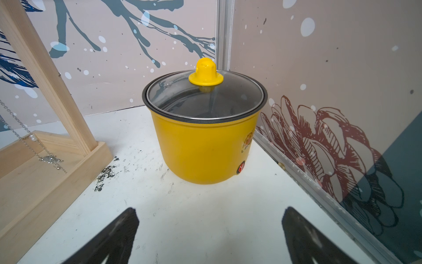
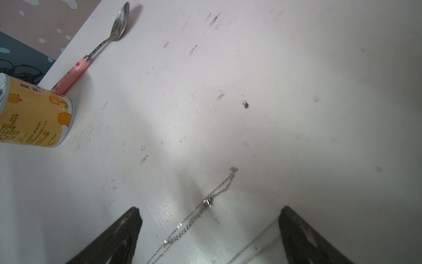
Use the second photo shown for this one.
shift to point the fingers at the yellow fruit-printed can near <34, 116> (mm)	208 left, 23 up
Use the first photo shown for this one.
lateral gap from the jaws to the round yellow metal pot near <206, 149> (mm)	6 left
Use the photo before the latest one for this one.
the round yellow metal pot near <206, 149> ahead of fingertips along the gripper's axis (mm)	88
